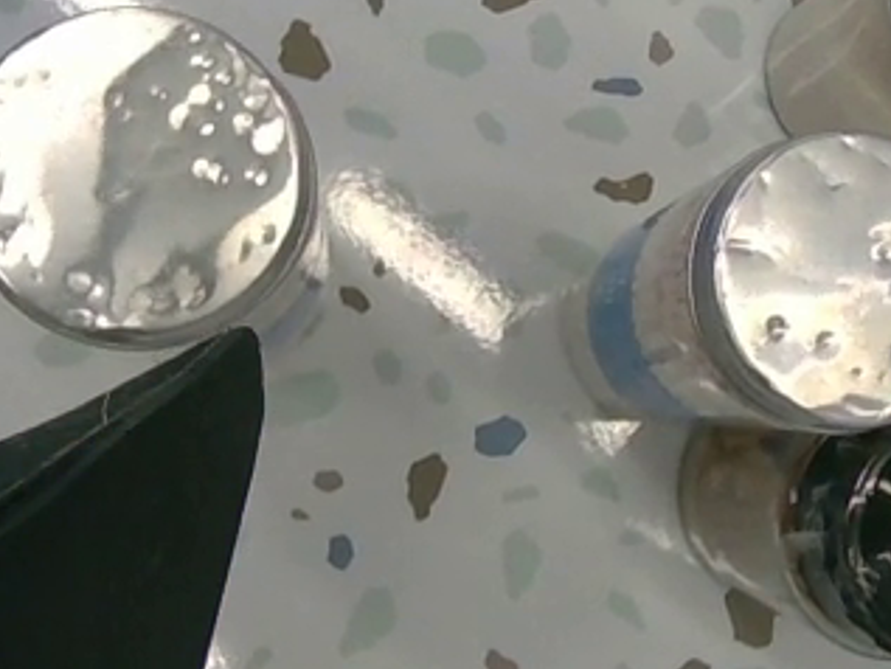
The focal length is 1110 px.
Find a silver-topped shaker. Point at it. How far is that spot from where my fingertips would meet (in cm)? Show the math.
Where the fingertips would meet: at (579, 358), depth ≈ 14.9 cm
Silver-topped shaker: at (133, 167), depth ≈ 18.3 cm
Ahead = object depth - fingertip depth = 18.3 - 14.9 = 3.4 cm
Right of the fingertips ≈ -7.5 cm
Down from the fingertips ≈ -2.8 cm
Straight-line distance = sqrt(ahead^2 + right^2 + down^2) = sqrt(3.4^2 + (-7.5)^2 + (-2.8)^2) = 8.7 cm
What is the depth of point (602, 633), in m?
0.33
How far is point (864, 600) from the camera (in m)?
0.24
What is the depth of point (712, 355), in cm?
21.0
